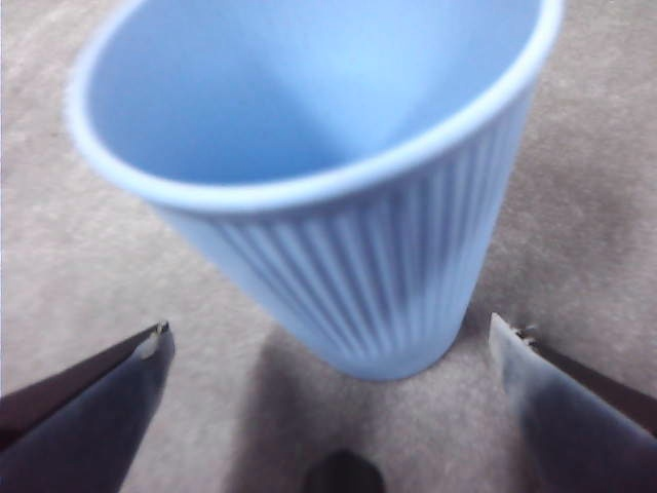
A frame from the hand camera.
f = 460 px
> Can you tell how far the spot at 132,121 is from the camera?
3.5 in
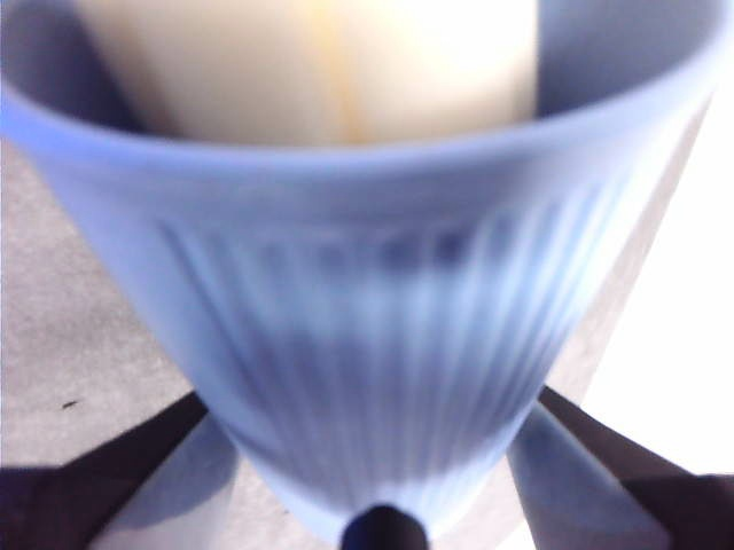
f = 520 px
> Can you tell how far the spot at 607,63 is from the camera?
3.3 in
